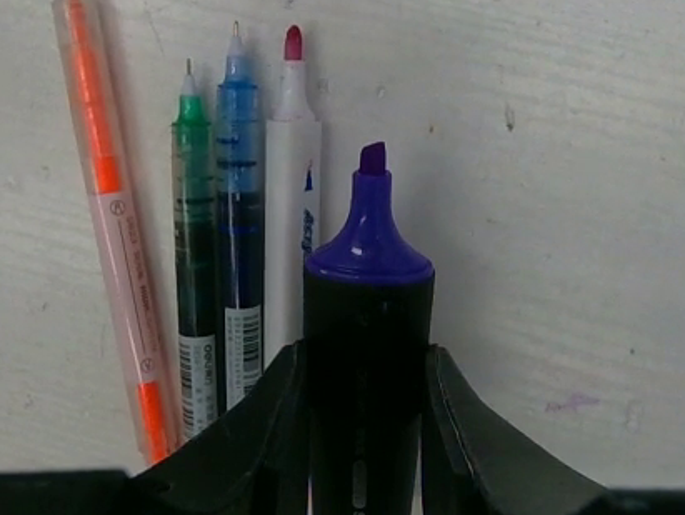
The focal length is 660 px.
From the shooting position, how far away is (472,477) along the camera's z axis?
79 mm

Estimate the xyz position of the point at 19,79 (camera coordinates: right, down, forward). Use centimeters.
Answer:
(-7.7, -4.2, 15.7)

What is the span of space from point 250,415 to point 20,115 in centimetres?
10.3

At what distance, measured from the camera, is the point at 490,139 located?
0.489 feet

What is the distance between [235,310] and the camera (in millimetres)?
157

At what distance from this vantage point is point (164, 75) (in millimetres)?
153

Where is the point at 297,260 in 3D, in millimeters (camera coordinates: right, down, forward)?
(-10, 1, 155)

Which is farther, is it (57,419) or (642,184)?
(57,419)

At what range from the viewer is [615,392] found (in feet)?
0.531

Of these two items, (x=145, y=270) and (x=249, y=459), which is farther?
(x=145, y=270)

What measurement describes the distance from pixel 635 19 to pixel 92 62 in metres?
0.122

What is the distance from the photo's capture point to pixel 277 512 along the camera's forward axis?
0.084 meters

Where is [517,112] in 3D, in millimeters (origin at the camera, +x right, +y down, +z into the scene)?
(40, -33, 147)

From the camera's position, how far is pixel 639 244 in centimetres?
15.2

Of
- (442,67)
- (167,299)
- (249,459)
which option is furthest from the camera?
(167,299)

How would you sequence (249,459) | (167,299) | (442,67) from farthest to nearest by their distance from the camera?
(167,299)
(442,67)
(249,459)

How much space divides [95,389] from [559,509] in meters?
0.141

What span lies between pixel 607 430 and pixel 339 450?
0.071 m

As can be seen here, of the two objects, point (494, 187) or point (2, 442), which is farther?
point (2, 442)

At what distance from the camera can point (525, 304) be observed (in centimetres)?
15.8

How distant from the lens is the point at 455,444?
0.091 metres

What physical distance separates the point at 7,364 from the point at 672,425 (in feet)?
0.570

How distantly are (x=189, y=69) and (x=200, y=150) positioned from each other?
0.061 ft
